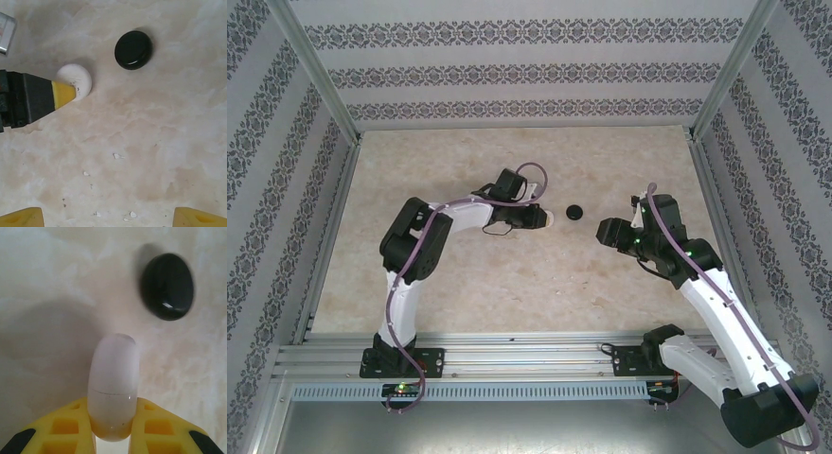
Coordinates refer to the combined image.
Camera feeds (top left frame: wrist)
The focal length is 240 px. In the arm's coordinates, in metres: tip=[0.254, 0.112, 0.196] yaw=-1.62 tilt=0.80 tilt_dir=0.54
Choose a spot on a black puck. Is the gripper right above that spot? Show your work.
Black puck: at (133, 49)
Where the gripper would land: (194, 190)
Offset right in the picture: about -0.055 m
Offset up in the picture: about 0.168 m
Picture right, in the arm's axes = (cos(yaw), sin(yaw)) = (cos(-1.62), sin(-1.62)) = (-0.049, -0.999)
Picture up, in the arm's axes = (-sin(yaw), cos(yaw)) = (0.999, -0.049)
Move = offset right * picture right + offset up * picture up = -0.055 * (-0.049, -0.999) + 0.168 * (0.999, -0.049) = (0.171, 0.047) m
Goal = tip + move = (0.254, 0.112) + (0.171, 0.047) = (0.425, 0.159) m
Distance to move = sqrt(0.171^2 + 0.047^2) = 0.177 m
Lined up (within 0.02 m)? 0.177 >= 0.02, so no
